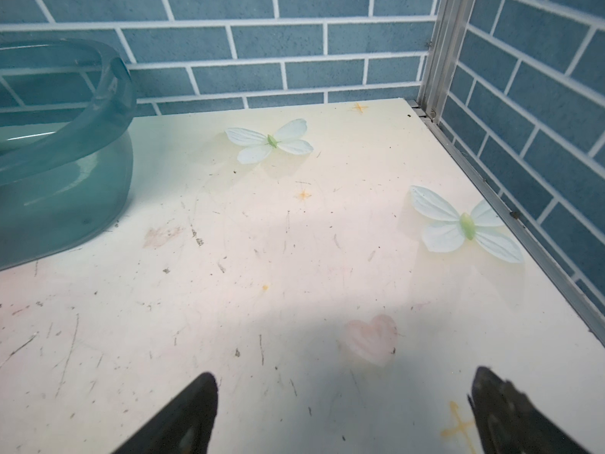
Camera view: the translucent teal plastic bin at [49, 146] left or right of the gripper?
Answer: left
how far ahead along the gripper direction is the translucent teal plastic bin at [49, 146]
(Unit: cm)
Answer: 9.9
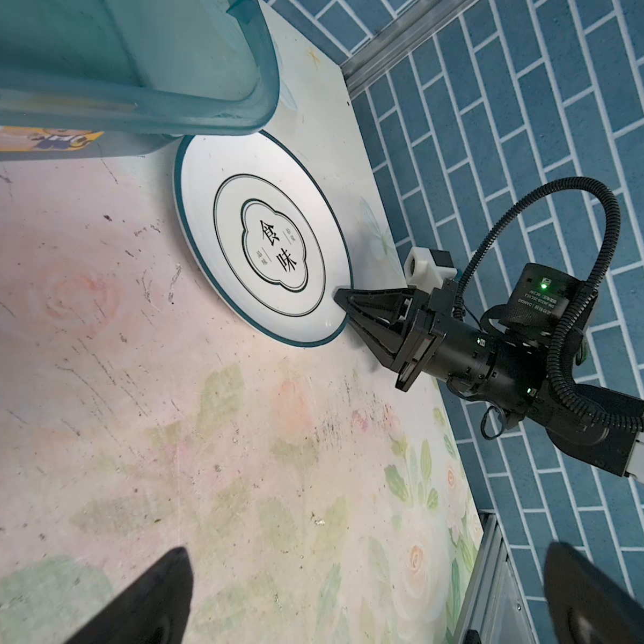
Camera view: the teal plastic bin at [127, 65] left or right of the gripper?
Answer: left
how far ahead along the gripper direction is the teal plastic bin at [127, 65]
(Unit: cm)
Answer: 22.4
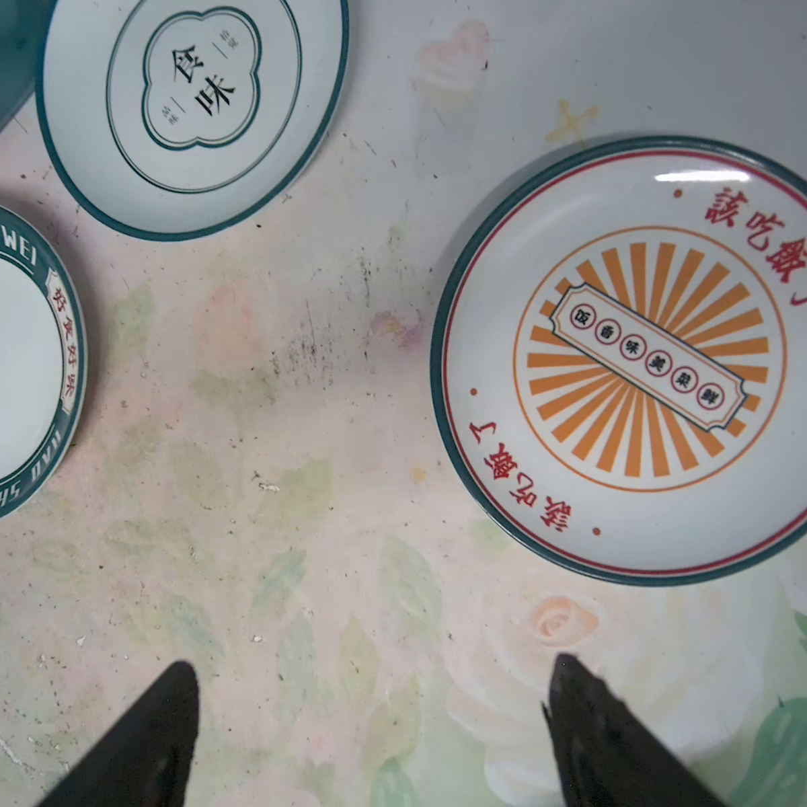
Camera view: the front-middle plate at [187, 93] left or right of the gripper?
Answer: left
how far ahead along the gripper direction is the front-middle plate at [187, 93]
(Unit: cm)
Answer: 25.1
